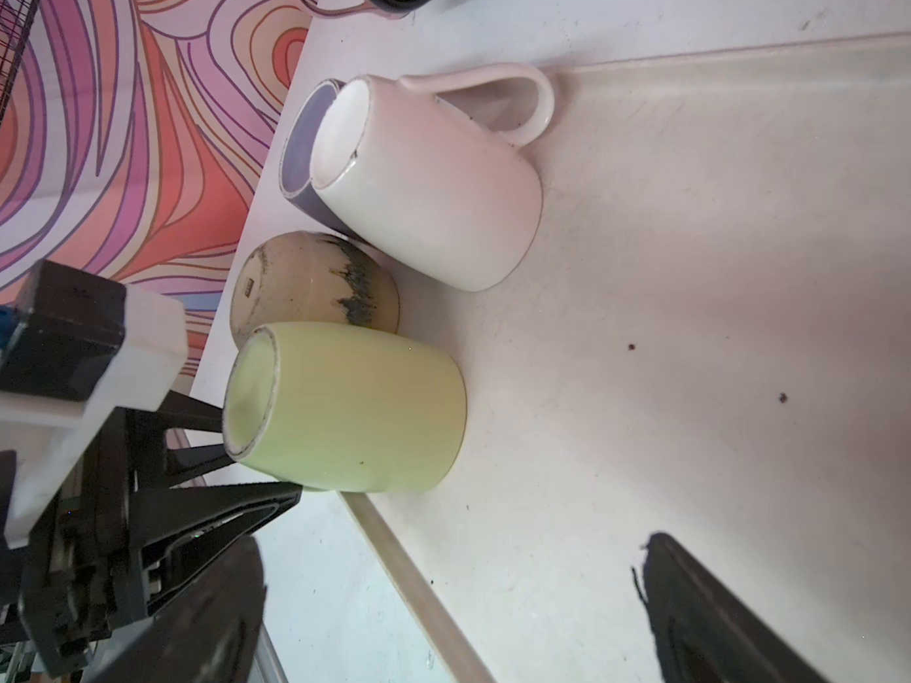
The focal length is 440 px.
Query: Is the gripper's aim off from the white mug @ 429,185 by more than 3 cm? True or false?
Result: true
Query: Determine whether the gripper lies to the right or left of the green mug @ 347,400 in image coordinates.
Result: right
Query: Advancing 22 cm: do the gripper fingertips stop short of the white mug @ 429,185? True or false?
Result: false
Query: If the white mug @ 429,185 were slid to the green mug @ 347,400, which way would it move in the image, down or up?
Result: down
